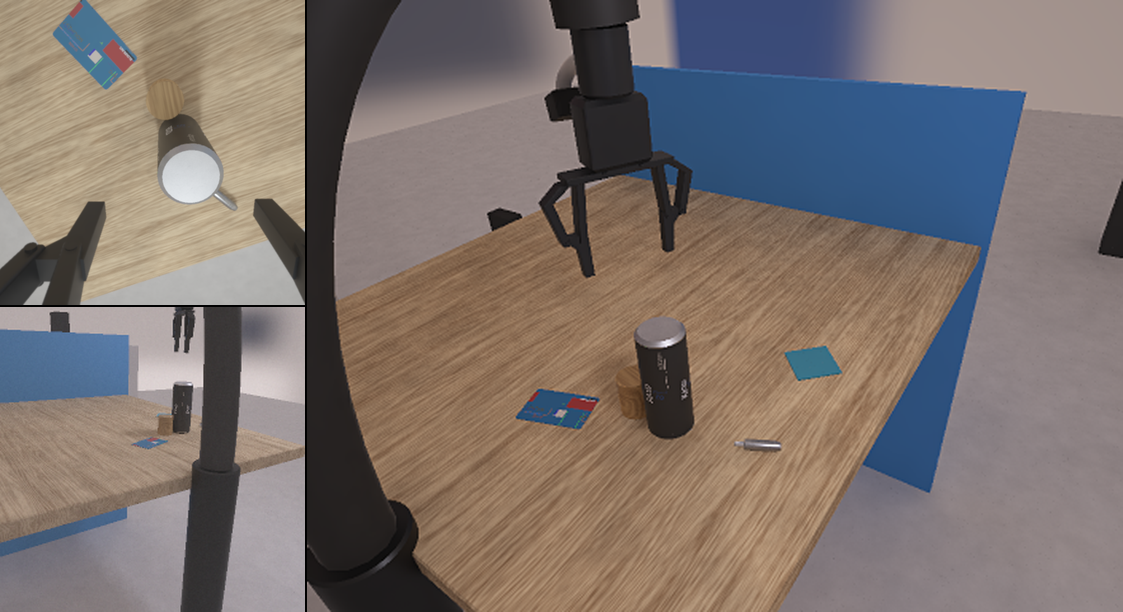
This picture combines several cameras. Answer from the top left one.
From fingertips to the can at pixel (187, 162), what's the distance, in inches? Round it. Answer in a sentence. The separation between the fingertips and the can at pixel (187, 162) measures 3 in.
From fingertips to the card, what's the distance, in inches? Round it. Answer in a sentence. The separation between the fingertips and the card measures 10 in.
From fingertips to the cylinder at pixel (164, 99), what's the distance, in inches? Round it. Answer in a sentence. The separation between the fingertips and the cylinder at pixel (164, 99) measures 6 in.
